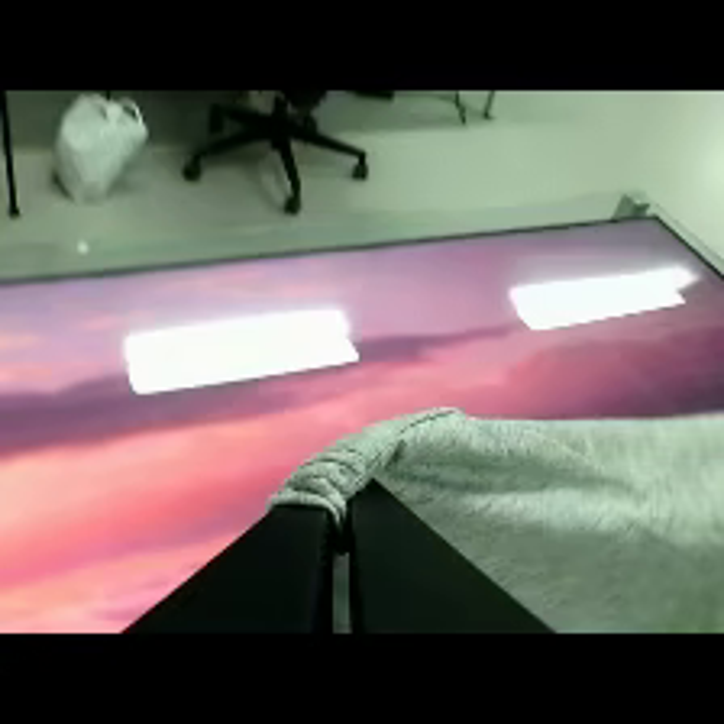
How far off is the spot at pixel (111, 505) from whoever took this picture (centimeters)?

Roughly 78.9 centimeters.

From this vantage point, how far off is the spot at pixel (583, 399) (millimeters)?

1014 millimeters, roughly.

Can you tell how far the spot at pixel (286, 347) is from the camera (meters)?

I'd estimate 0.994 meters.

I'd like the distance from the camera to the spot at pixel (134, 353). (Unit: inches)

It's about 37.2 inches away.

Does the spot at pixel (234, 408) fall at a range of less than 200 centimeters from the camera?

yes

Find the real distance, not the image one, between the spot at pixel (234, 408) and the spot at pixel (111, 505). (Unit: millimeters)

About 186 millimeters apart.

